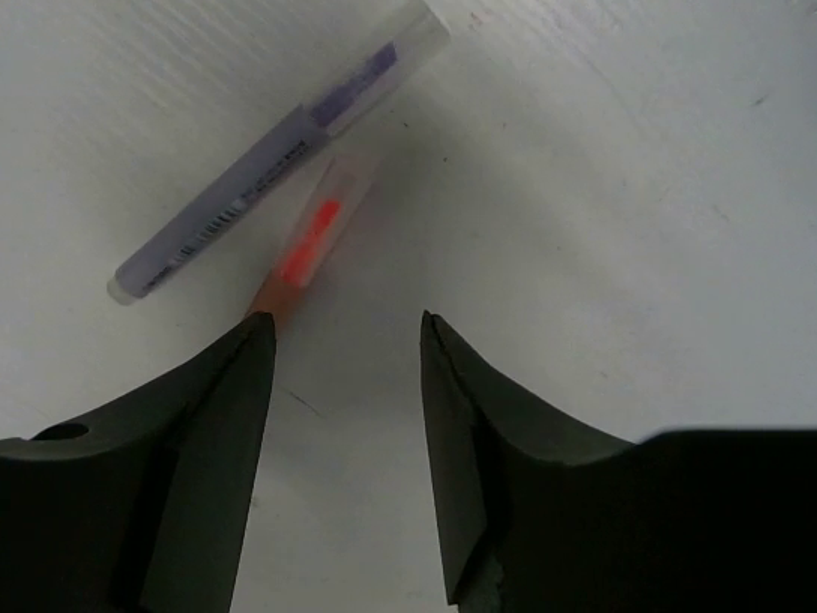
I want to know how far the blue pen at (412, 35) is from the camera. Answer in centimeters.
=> Close to 14.4 cm.
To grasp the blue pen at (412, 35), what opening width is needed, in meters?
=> I'd put it at 0.012 m.
